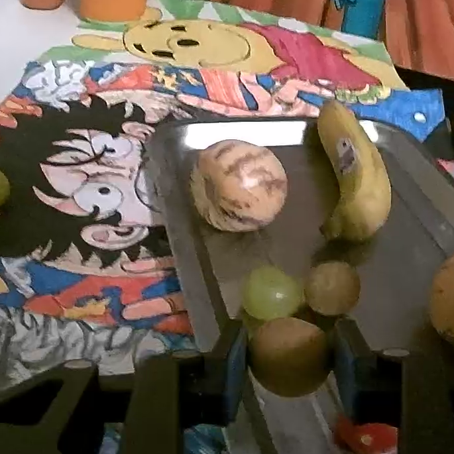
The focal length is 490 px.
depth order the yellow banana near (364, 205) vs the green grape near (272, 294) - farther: The yellow banana.
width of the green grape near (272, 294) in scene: 3 cm.
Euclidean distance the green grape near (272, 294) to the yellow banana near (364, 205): 9 cm.
